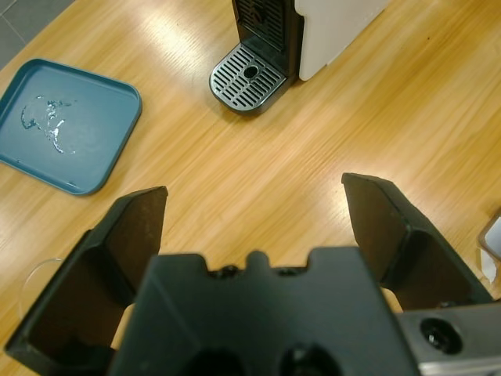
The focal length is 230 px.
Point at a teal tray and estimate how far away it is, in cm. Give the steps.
Pixel: (63, 125)
Endpoints: (37, 178), (86, 72)
Apparent span = sqrt((86 - 37)^2 + (178 - 72)^2) = 117 px
True span ≈ 17.0 cm
Depth = focal length * true span / apparent span = 230 * 17.0 / 117 = 33.4 cm
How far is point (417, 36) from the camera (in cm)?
30.8
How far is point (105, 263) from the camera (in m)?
0.075
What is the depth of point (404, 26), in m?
0.313
